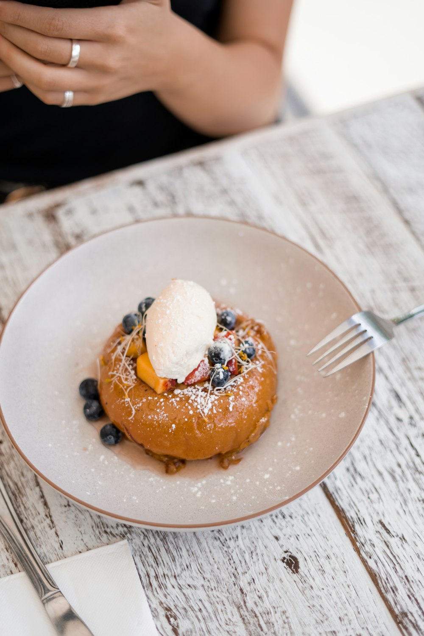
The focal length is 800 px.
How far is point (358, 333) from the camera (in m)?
0.534
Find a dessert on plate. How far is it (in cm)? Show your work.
Pixel: (185, 379)
Endpoints: (80, 392), (274, 366)
Apparent span = √((274 - 80)² + (392 - 366)²) = 196 px
True span ≈ 12.7 cm
Depth = focal length · true span / apparent span = 800 · 12.7 / 196 = 51.8 cm
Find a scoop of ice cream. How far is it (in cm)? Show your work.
Pixel: (180, 329)
Endpoints: (168, 376), (191, 281)
Apparent span = √((191 - 168)² + (376 - 281)²) = 98 px
True span ≈ 6.3 cm
Depth = focal length · true span / apparent span = 800 · 6.3 / 98 = 51.4 cm
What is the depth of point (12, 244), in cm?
65.3
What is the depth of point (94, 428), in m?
0.525
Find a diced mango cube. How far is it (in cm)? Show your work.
Pixel: (152, 375)
Endpoints: (137, 359), (168, 390)
Apparent span = √((168 - 137)² + (390 - 359)²) = 44 px
True span ≈ 2.9 cm
Depth = focal length · true span / apparent span = 800 · 2.9 / 44 = 52.7 cm
